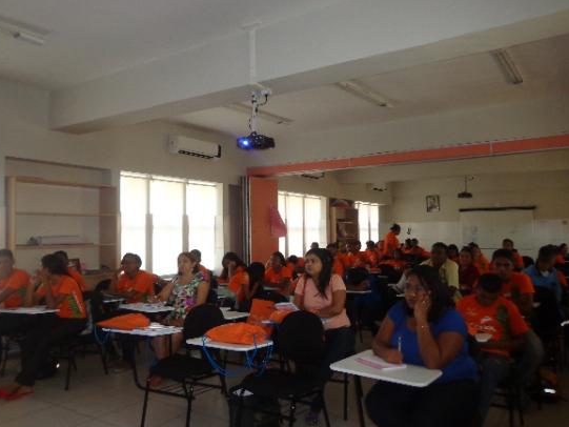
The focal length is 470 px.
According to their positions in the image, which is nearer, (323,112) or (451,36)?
(451,36)

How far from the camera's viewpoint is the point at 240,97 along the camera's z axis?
4595 millimetres

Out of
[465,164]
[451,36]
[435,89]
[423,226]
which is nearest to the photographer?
[451,36]

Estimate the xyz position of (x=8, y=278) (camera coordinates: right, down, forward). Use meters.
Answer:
(-2.93, 0.69, 4.98)

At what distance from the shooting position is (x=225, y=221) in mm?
8730

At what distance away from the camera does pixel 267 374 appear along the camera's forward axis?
309cm

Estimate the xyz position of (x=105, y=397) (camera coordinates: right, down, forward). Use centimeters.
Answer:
(-155, 159, 407)

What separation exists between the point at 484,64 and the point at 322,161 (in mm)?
3501

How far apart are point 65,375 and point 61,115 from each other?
10.3 ft

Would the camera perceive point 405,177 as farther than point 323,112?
Yes

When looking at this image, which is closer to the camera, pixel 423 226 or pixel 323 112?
pixel 323 112

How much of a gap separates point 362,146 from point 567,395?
485cm

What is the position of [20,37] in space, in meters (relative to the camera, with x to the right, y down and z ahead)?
(-2.40, -1.60, 4.28)

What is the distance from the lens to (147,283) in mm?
5339

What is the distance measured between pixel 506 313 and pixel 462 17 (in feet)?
6.75

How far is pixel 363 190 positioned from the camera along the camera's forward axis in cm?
1395

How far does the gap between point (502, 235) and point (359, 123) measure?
307 inches

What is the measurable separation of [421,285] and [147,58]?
3.75m

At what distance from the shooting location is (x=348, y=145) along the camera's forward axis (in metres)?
7.98

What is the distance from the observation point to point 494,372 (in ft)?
8.71

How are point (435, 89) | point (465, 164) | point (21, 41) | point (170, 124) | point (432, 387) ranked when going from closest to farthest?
point (432, 387)
point (21, 41)
point (435, 89)
point (170, 124)
point (465, 164)

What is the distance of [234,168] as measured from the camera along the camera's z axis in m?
8.95

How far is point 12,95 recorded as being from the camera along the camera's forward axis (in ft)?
18.6
